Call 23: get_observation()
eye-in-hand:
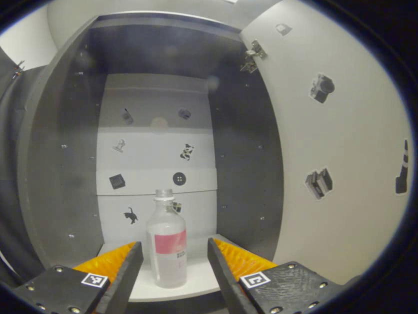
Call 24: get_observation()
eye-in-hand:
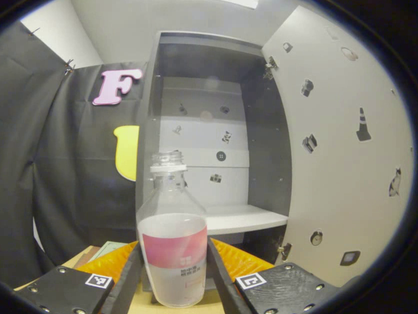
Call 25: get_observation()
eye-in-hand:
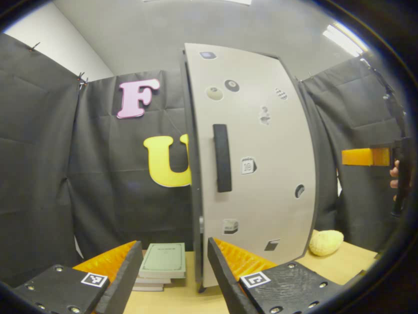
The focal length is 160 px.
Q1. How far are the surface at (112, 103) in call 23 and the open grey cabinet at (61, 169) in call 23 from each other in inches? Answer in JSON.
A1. {"result_in": 13.7}

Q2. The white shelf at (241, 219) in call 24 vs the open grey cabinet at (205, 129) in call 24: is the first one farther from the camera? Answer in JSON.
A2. {"result": false}

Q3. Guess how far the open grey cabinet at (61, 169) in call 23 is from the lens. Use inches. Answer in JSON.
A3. {"result_in": 6.5}

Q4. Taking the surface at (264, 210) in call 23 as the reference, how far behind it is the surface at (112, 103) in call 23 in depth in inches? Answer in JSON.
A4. {"result_in": 4.6}

